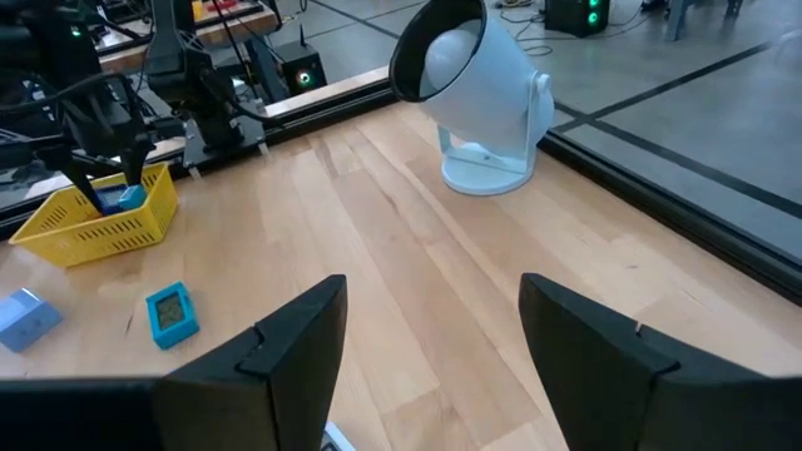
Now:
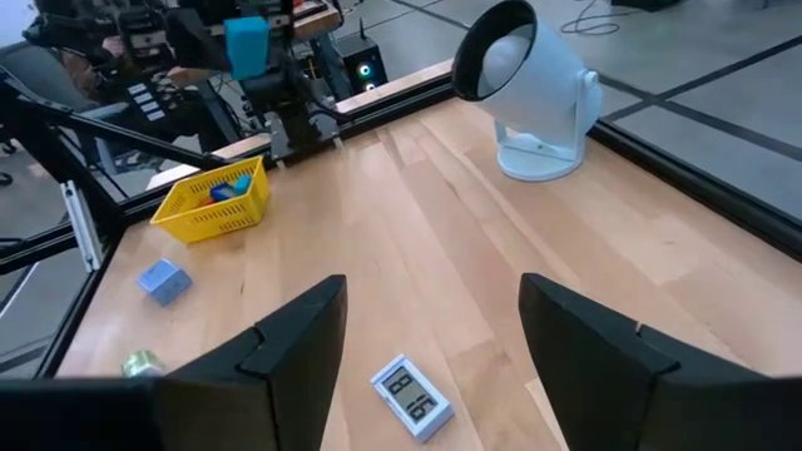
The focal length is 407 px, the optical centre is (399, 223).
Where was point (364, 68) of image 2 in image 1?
[303, 75]
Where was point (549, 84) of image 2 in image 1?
[500, 86]
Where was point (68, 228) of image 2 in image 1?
out of view
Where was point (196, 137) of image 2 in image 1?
hidden
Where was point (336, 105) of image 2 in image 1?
[265, 108]
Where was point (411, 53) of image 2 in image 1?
[353, 63]
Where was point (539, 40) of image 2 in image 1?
[488, 36]
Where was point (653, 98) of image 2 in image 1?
[585, 117]
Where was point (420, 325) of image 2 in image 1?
[350, 372]
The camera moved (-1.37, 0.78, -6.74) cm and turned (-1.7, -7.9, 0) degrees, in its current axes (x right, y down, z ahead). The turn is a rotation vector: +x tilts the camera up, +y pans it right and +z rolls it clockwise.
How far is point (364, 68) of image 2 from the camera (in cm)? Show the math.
In image 1: (303, 75)
Lens distortion: small
With the camera's turn undone = (303, 75) rotated by (1.7, 7.9, 0) degrees = (360, 65)
Disparity in x = 360 - 364 = -4 px, too small to triangulate
Estimated depth ≈ 254.0 cm
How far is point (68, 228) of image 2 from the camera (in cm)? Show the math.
In image 1: out of view, so can't triangulate
Estimated depth ≈ 70.9 cm
